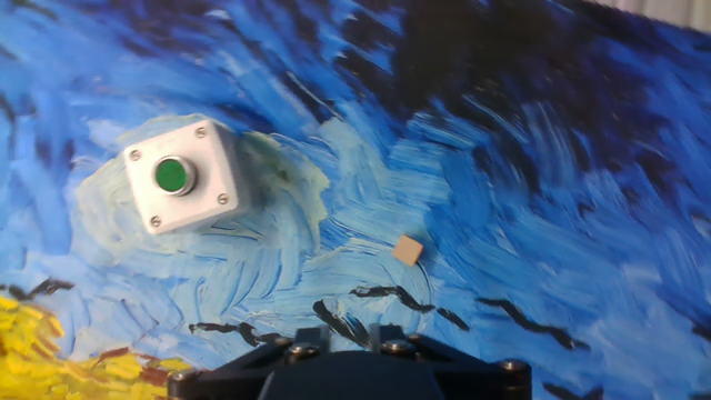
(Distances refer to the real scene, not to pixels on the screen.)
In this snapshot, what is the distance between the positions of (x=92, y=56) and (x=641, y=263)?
489 mm

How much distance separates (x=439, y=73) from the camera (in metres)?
0.41

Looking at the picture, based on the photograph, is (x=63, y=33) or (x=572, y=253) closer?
(x=572, y=253)

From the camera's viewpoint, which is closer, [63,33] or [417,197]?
[417,197]

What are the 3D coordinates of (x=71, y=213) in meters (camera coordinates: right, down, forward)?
(-0.248, 0.016, 0.436)

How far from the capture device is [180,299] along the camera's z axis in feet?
1.39

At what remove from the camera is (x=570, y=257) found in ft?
1.31

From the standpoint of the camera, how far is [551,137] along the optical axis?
40.5 cm

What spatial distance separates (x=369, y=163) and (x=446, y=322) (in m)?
0.14

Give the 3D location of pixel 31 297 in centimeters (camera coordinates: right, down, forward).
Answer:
(-28.3, 8.8, 43.6)

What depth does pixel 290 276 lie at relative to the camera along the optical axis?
416mm

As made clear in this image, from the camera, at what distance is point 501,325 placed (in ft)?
1.32

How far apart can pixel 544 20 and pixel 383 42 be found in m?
0.13

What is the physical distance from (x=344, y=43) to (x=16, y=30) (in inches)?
11.70

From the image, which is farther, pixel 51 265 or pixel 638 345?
pixel 51 265

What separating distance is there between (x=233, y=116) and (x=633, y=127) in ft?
1.07

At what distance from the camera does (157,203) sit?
356 millimetres

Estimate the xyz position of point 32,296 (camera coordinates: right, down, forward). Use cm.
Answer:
(-28.2, 8.7, 43.6)

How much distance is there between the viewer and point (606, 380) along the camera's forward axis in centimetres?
39.3

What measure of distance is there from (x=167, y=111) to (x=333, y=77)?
0.481 ft

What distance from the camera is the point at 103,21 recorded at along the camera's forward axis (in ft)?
1.45
